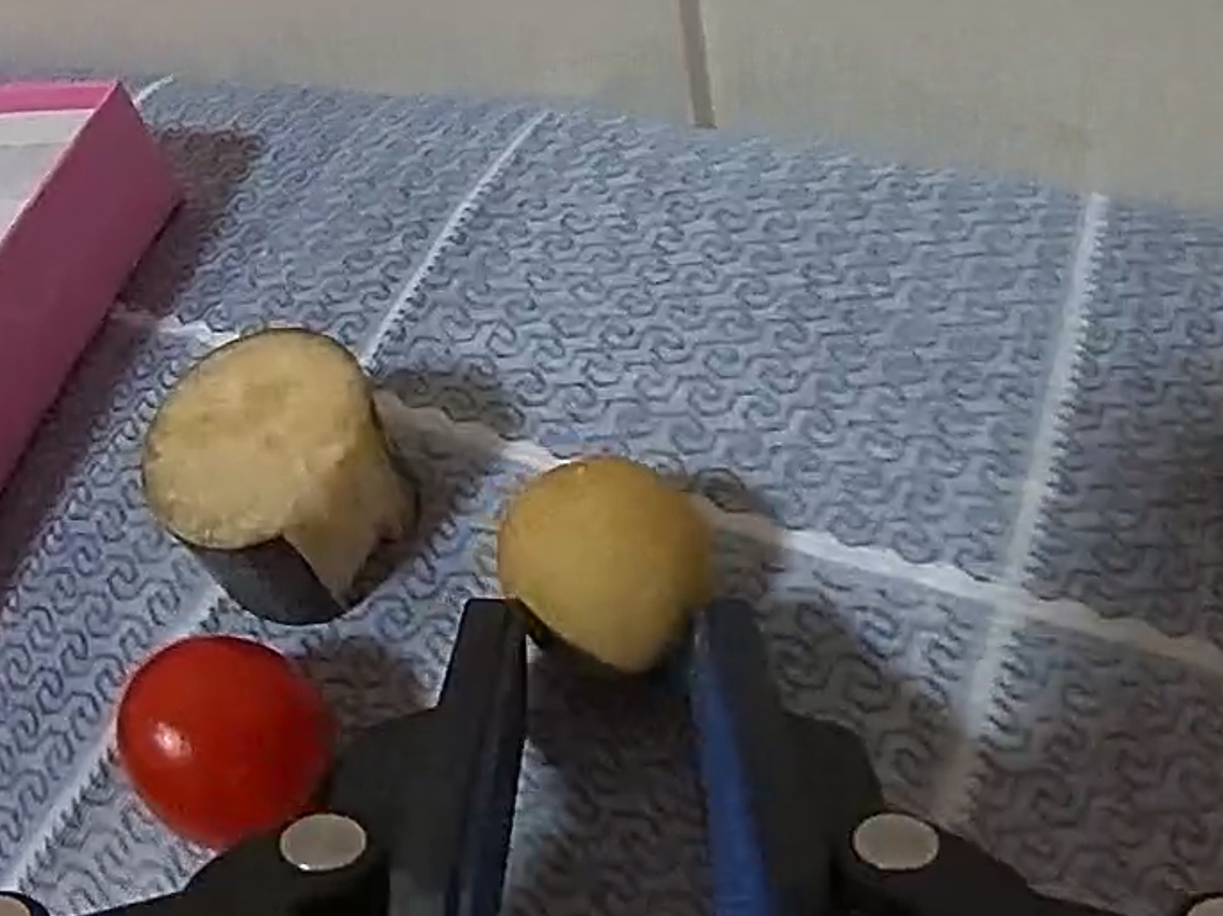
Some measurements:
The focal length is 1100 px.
1. Which side of the image centre is crowded by the cherry tomato at pixel <223, 736>, left or right?
[A] right
[B] left
[B]
2. If a cover slid in from the right edge of the image, would the small tan fruit at pixel <607, 562> be hidden before or after the cherry tomato at pixel <223, 736>?
[A] after
[B] before
[B]
